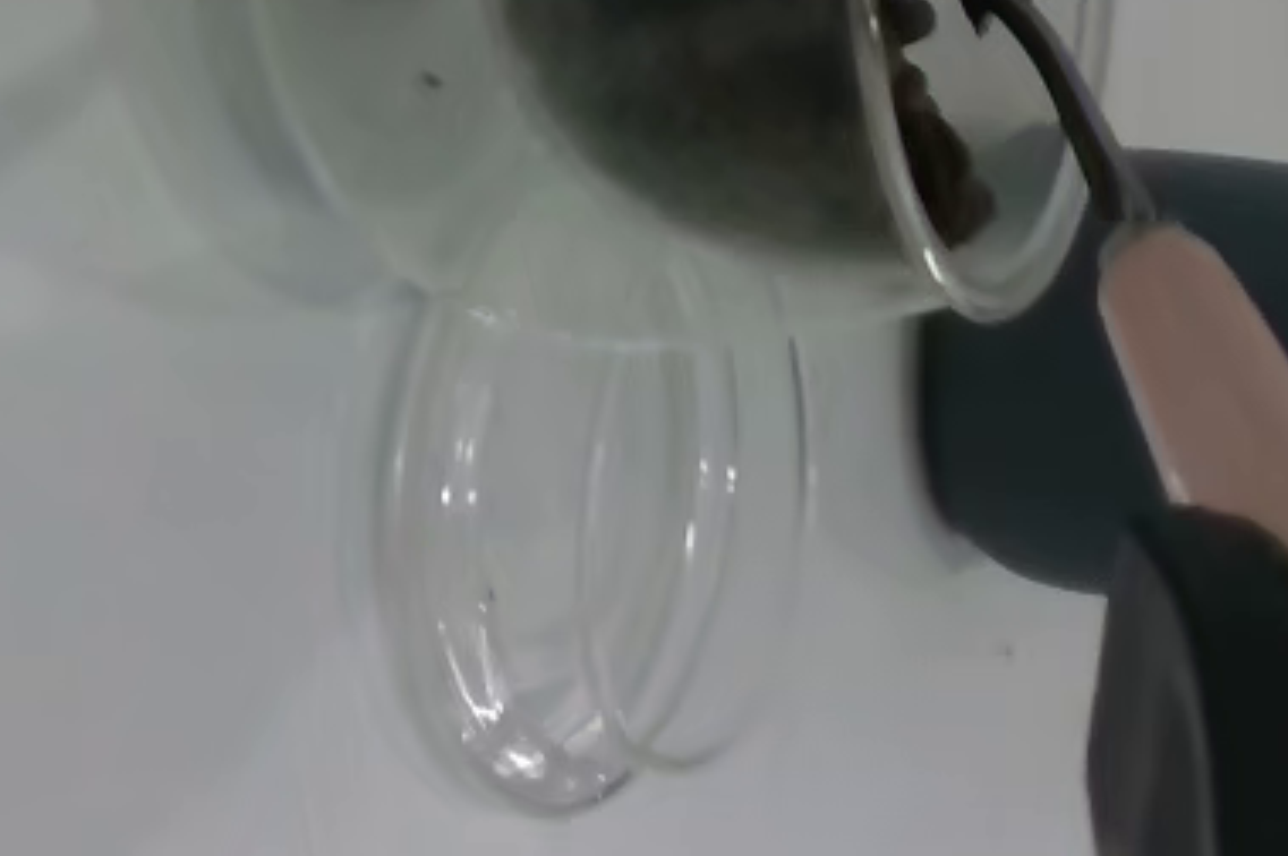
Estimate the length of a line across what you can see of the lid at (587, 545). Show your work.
Physical size ≈ 6.8 cm
Opposite edges: (560, 811), (608, 348)
Size in pixels = √((608 − 560)² + (811 − 348)²) = 465 px
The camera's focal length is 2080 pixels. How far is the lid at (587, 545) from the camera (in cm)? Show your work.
Distance from the camera = focal length × physical size ÷ size in pixels = 2080 × 6.8 ÷ 465 = 30.4 cm
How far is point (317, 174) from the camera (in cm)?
25.2
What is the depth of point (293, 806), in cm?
25.1
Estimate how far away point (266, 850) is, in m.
0.25
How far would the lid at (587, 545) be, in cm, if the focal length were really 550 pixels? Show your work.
Distance from the camera = focal length × physical size ÷ size in pixels = 550 × 6.8 ÷ 465 = 8.0 cm
